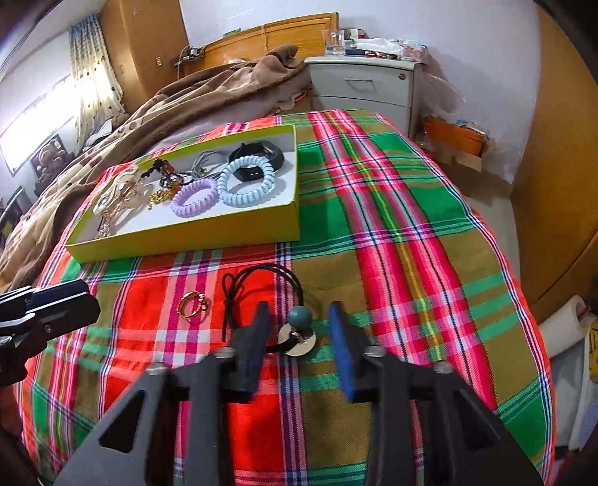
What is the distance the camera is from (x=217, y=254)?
6.52 inches

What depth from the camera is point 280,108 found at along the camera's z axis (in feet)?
2.395

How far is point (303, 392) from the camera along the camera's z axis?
10.0cm

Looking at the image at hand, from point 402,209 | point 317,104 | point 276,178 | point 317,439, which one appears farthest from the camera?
point 317,104

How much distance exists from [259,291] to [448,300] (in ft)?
0.388

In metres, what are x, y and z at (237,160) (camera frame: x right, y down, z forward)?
(-0.057, -0.087, 0.203)

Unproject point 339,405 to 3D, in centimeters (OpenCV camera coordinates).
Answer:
(2.1, 7.6, 9.4)

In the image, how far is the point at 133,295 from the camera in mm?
149

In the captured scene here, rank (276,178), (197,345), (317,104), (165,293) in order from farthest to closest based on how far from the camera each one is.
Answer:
1. (317,104)
2. (276,178)
3. (165,293)
4. (197,345)

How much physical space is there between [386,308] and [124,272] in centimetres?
21.5

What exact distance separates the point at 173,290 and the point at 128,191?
0.169m

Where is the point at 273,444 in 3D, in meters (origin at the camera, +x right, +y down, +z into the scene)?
(-0.012, 0.095, 0.083)

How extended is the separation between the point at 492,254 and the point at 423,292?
0.073 metres

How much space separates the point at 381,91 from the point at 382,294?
0.785 m

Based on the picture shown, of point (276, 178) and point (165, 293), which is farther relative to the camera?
point (276, 178)

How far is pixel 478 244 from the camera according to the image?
135 millimetres

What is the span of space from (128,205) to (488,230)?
0.371m

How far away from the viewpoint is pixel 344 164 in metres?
0.219

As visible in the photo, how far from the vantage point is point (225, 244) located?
0.163 metres

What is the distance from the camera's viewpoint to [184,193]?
0.705 ft

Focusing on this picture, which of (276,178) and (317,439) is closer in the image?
(317,439)

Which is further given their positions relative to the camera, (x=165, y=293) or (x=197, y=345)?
(x=165, y=293)

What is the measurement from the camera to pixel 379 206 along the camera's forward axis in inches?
6.83
